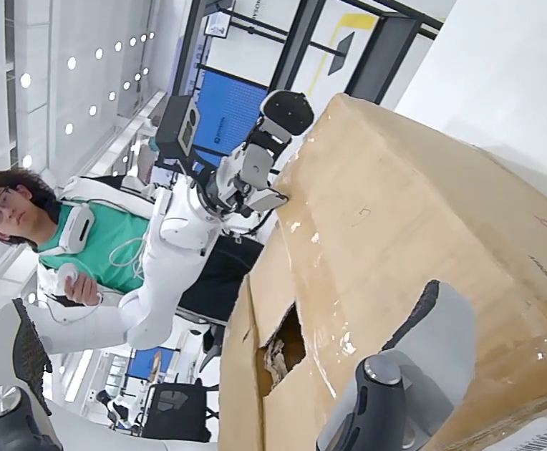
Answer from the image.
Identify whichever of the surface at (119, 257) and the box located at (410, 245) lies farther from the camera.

the surface at (119, 257)

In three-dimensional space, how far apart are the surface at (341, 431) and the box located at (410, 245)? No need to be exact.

about 135 mm

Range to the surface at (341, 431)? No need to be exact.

about 73 mm

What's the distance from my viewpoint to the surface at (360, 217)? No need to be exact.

about 245 mm

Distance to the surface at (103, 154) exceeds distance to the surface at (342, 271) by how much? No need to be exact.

about 5499 mm

